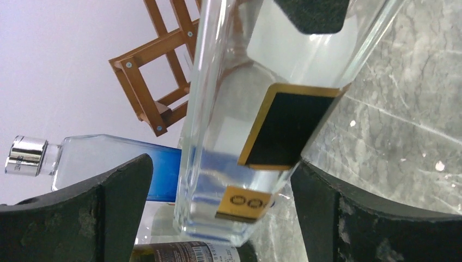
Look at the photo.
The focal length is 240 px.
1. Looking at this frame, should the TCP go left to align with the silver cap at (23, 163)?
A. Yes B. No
A.
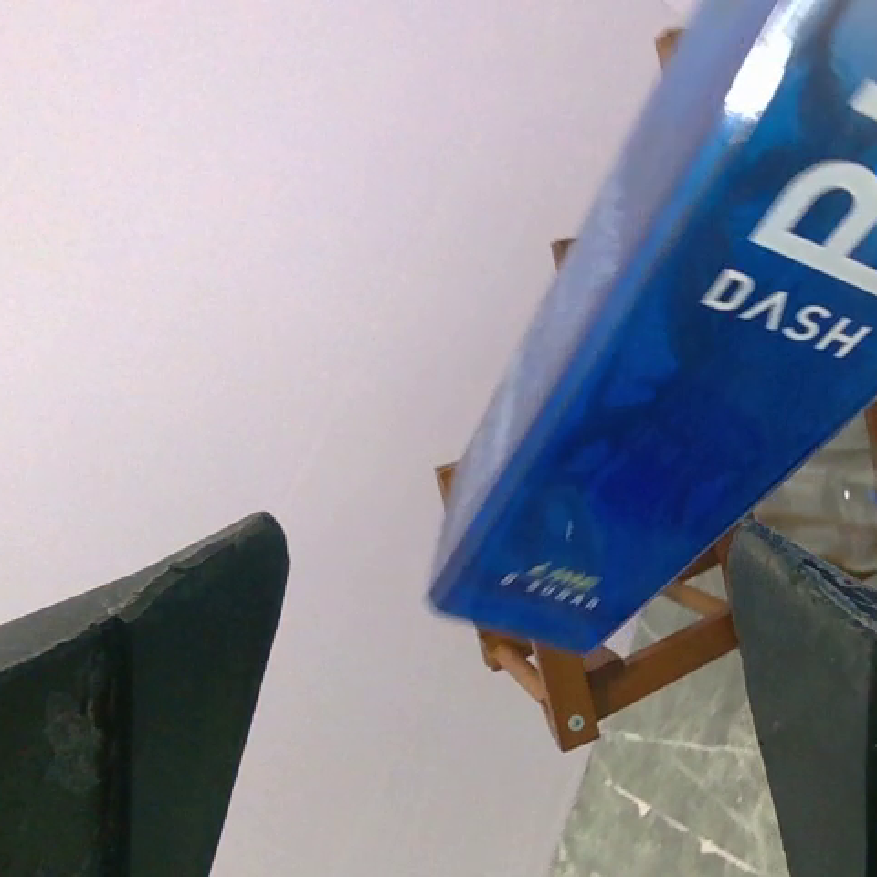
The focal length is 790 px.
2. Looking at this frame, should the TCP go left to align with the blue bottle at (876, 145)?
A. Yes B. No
B.
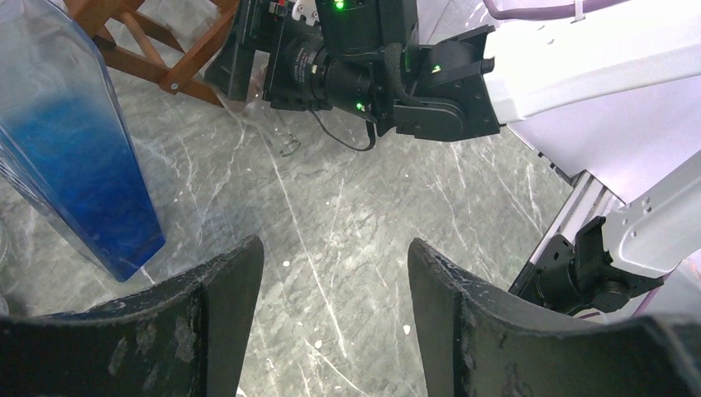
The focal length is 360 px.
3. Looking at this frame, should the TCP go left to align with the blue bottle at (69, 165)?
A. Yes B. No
A.
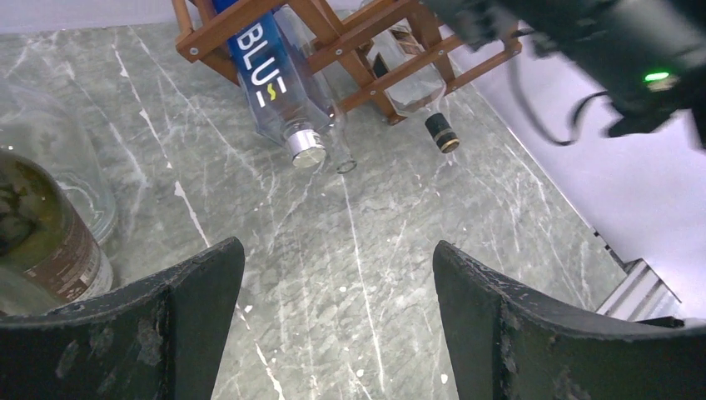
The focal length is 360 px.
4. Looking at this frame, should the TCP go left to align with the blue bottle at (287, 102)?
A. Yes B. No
A.
